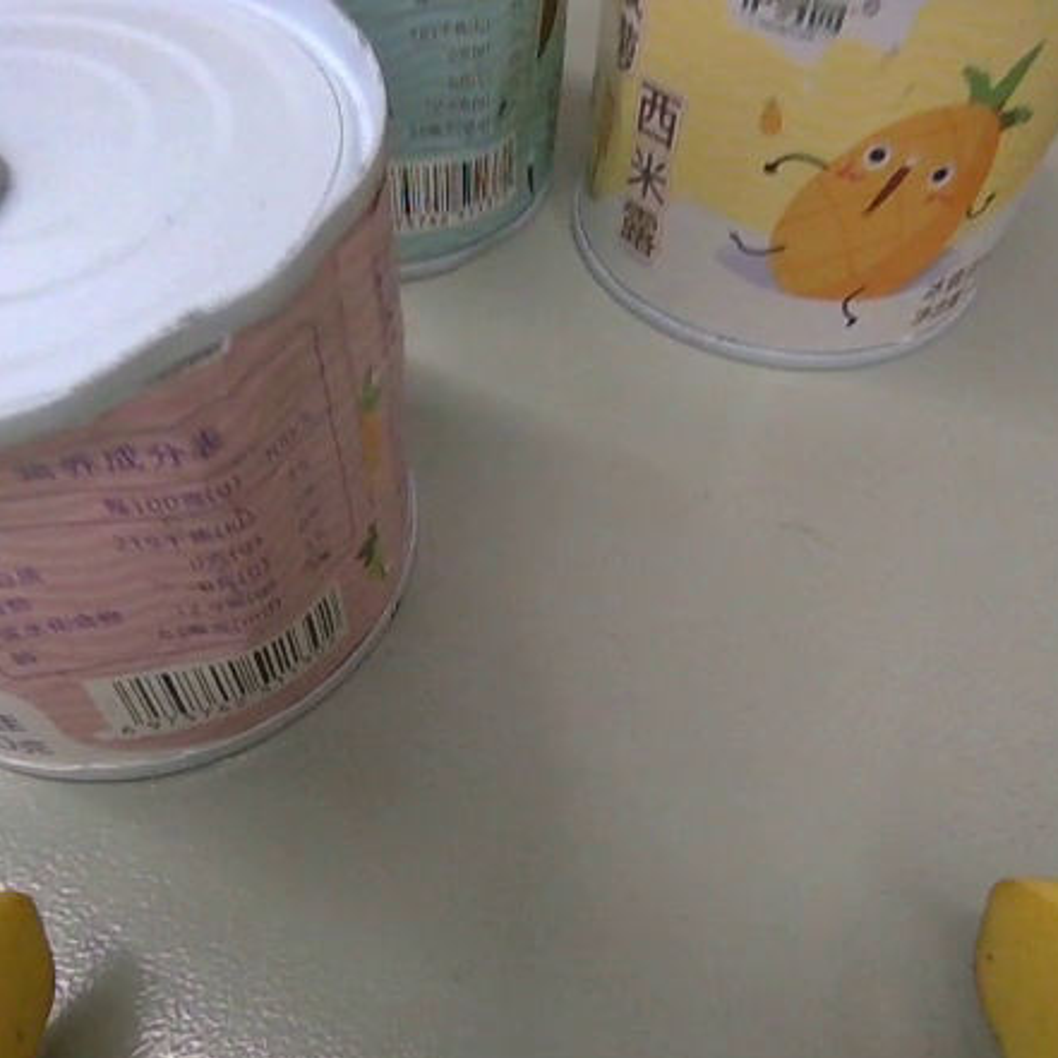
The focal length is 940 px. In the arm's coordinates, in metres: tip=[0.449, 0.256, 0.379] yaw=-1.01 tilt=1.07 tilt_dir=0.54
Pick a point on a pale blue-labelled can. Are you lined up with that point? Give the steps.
Pale blue-labelled can: at (473, 65)
Where the gripper would land if lowered straight down: (511, 960)
Gap right in the picture ≈ -0.003 m
Gap up in the picture ≈ 0.117 m
Picture right, in the arm's axes = (cos(yaw), sin(yaw)) = (cos(-1.01), sin(-1.01)) = (0.532, -0.847)
Picture up, in the arm's axes = (-sin(yaw), cos(yaw)) = (0.847, 0.532)
Move = gap right * picture right + gap up * picture up = -0.003 * (0.532, -0.847) + 0.117 * (0.847, 0.532) = (0.098, 0.065) m
Target = tip + move = (0.449, 0.256) + (0.098, 0.065) = (0.547, 0.321) m
Distance to move = sqrt(0.098^2 + 0.065^2) = 0.118 m
Lined up (within 0.02 m)? 0.118 >= 0.02, so no
